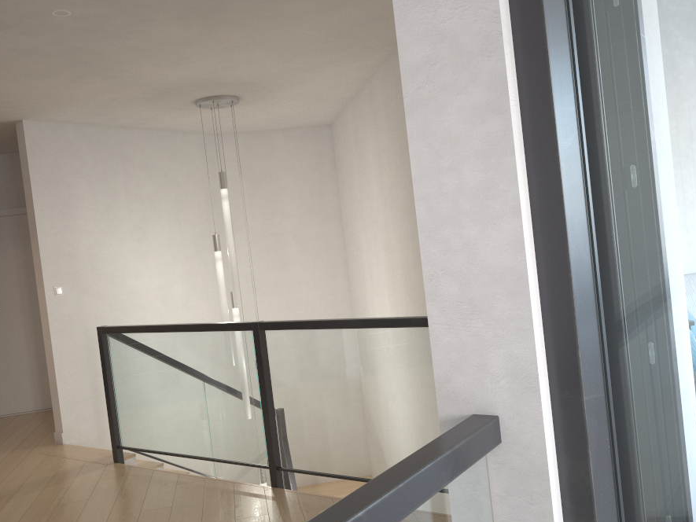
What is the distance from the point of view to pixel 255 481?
20.4ft

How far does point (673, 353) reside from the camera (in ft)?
4.01

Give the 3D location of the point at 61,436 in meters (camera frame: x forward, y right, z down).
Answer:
(5.74, -2.38, 1.46)

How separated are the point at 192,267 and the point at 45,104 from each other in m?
2.31

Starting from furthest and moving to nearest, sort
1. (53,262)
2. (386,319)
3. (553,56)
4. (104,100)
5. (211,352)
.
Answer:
1. (53,262)
2. (104,100)
3. (211,352)
4. (386,319)
5. (553,56)

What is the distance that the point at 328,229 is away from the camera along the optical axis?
25.4ft

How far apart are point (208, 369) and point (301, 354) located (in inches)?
30.9

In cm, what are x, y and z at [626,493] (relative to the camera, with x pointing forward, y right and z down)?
(129, 51, 43)

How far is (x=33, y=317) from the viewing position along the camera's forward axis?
283 inches

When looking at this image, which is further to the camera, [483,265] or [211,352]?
[211,352]

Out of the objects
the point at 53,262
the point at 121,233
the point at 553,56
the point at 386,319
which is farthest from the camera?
the point at 121,233

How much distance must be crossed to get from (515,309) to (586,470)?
0.30m

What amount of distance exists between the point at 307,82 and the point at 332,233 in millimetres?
2486

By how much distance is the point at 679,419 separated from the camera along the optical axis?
1.23m

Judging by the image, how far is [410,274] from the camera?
203 inches

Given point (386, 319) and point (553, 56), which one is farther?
point (386, 319)

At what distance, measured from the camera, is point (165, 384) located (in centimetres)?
469

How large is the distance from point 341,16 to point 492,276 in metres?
3.13

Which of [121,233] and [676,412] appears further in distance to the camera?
[121,233]

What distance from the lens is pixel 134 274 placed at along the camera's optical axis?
6.46 meters

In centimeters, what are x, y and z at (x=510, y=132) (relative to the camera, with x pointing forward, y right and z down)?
(118, 27, -22)

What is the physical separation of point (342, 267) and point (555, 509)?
6.59 meters

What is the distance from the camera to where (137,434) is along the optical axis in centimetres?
491
